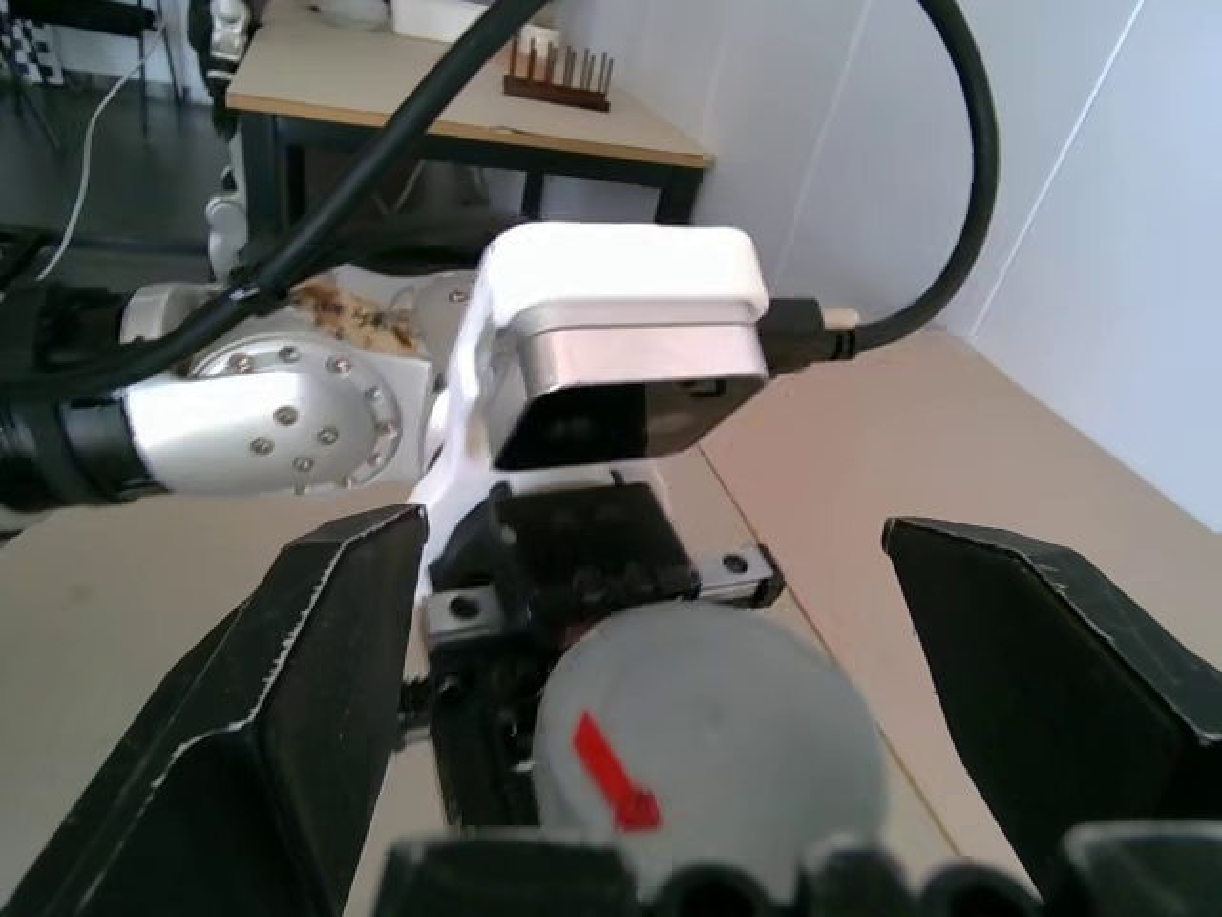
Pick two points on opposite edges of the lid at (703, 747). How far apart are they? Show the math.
Physical span ~ 4.8 cm
Endpoints: (533, 738), (884, 758)
Span in the image = sqrt((884 - 533)**2 + (758 - 738)**2) = 352 px
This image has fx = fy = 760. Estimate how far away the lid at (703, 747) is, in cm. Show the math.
Distance from the camera = focal length * physical span / span in the image = 760 * 4.8 / 352 = 10.4 cm
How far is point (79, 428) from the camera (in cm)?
19.2
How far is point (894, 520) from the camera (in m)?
0.102
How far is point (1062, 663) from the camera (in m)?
0.070
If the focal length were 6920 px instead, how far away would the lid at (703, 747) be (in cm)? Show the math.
Distance from the camera = focal length * physical span / span in the image = 6920 * 4.8 / 352 = 94.4 cm
